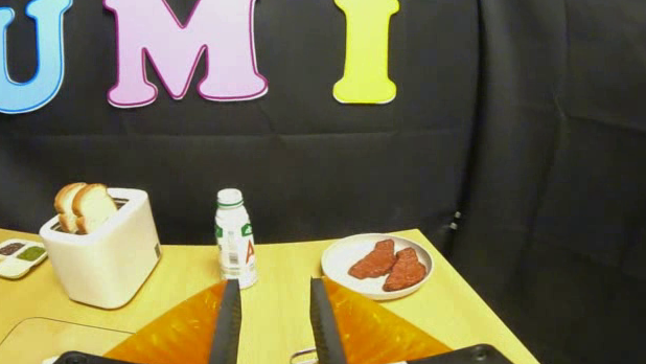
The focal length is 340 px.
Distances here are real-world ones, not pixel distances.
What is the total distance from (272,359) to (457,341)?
0.261 m

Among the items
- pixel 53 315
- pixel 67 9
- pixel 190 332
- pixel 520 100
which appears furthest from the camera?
pixel 520 100

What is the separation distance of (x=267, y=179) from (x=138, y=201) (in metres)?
0.330

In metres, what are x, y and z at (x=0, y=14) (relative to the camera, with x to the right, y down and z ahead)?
(-0.778, -0.432, 0.422)

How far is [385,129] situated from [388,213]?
0.904 ft

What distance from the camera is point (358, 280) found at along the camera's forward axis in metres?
0.585

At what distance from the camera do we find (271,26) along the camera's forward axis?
0.683 meters

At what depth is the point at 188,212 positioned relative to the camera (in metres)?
0.780

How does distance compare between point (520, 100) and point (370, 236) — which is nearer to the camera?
point (370, 236)

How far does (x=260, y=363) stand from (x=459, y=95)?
0.884 metres

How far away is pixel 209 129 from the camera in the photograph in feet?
2.382

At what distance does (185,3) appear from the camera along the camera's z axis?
1.987 ft

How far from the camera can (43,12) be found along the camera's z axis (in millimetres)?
480

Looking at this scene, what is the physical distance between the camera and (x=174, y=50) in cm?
64.0

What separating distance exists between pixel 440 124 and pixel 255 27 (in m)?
0.581

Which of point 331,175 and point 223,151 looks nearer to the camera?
point 223,151

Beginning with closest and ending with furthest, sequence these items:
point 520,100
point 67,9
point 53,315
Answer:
point 53,315 → point 67,9 → point 520,100

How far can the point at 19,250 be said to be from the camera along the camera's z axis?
510 mm

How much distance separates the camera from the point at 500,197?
2.897ft

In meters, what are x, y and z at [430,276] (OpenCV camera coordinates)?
(0.187, 0.188, 0.540)

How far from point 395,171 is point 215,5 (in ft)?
2.173

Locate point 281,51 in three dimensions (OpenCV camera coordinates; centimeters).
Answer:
(-8.9, -33.7, 71.1)

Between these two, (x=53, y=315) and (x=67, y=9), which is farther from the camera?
(x=67, y=9)
